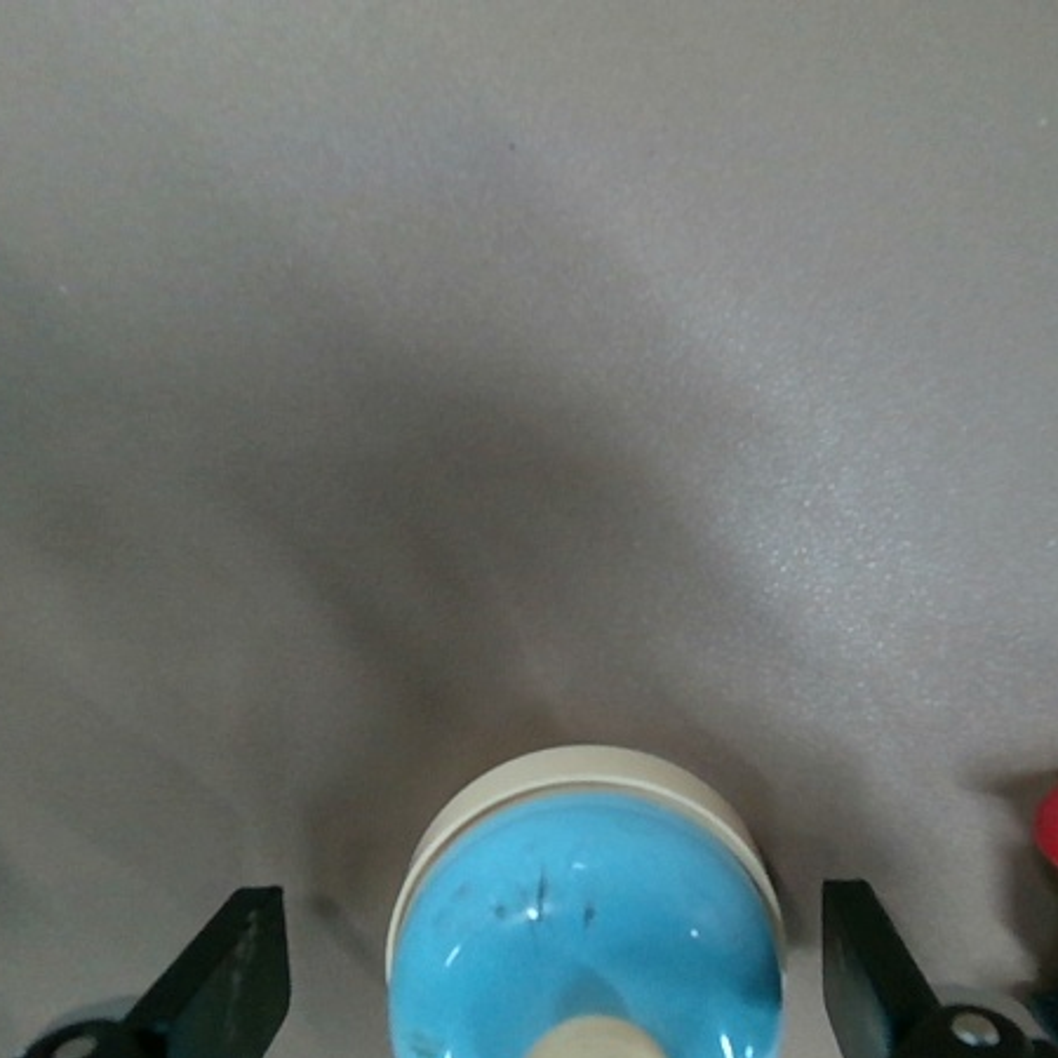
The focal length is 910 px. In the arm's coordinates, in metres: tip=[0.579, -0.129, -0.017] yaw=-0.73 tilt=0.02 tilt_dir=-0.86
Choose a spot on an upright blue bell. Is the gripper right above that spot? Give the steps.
Upright blue bell: pixel (584, 939)
Spot straight below the gripper: (554, 899)
Offset right in the image ≈ 0.005 m
Offset up in the image ≈ 0.015 m (as if seen from straight overhead; perspective puts the point's pixel below the landing spot)
Image right, in the arm's axes = (cos(yaw), sin(yaw)) = (cos(-0.73), sin(-0.73)) = (0.745, -0.667)
Image up, in the arm's axes = (-sin(yaw), cos(yaw)) = (0.667, 0.745)
Move = offset right × image right + offset up × image up = 0.005 × (0.745, -0.667) + 0.015 × (0.667, 0.745) = (0.014, 0.008) m
Goal = tip + move = (0.579, -0.129) + (0.014, 0.008) = (0.593, -0.121) m
Length of the move = √(0.014² + 0.008²) = 0.016 m
Lined up (within 0.02 m)? 0.016 < 0.02, so yes
